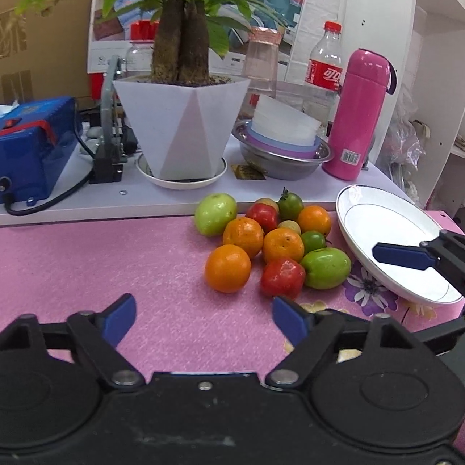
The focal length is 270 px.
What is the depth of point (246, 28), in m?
0.233
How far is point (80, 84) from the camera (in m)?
0.424
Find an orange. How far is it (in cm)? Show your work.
Position in the image: (227, 268)
Endpoints: (218, 291), (237, 246)
Size in the image = √((237 − 218)² + (291 − 246)²) = 49 px
Actual size ≈ 3.9 cm
Distance = focal length × actual size ÷ size in the image = 270 × 3.9 ÷ 49 = 21.5 cm
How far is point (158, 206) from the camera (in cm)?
27.9
